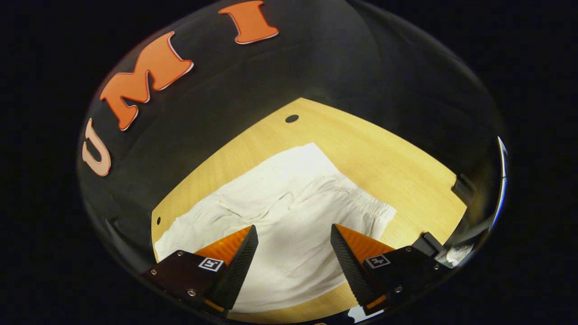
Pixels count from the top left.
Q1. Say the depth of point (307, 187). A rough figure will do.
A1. 30 centimetres

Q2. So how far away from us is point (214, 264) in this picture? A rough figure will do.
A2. 6 centimetres

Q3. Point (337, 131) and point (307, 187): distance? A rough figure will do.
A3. 21 centimetres

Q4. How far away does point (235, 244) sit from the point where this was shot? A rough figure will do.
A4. 10 centimetres

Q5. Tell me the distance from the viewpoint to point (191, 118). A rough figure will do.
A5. 44 centimetres

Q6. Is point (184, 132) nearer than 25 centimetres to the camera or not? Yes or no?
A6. no

